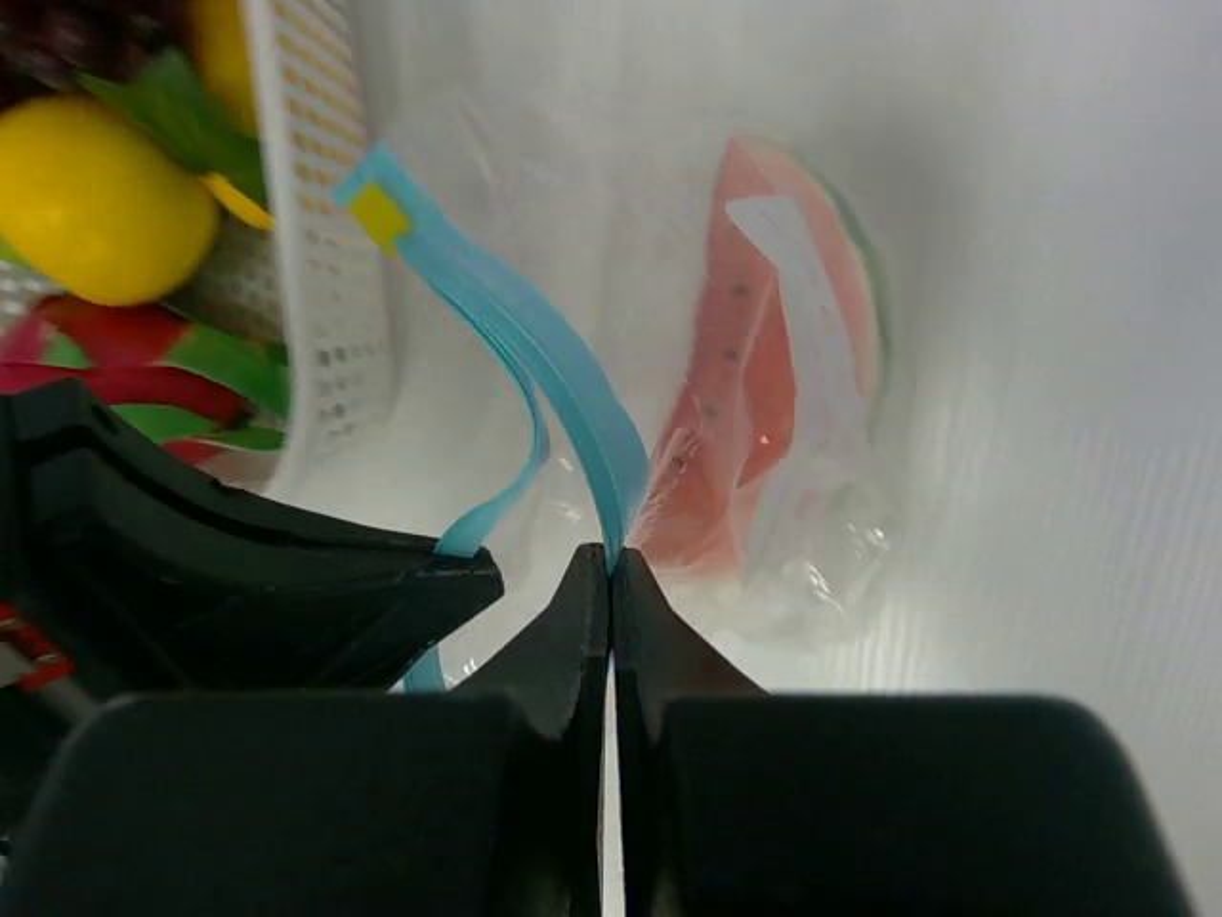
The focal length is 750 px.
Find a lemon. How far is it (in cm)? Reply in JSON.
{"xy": [100, 211], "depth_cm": 28.4}
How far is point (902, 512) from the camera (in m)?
0.290
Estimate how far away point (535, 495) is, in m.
0.339
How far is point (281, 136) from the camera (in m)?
0.259
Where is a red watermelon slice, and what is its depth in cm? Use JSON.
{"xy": [728, 434], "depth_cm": 30.5}
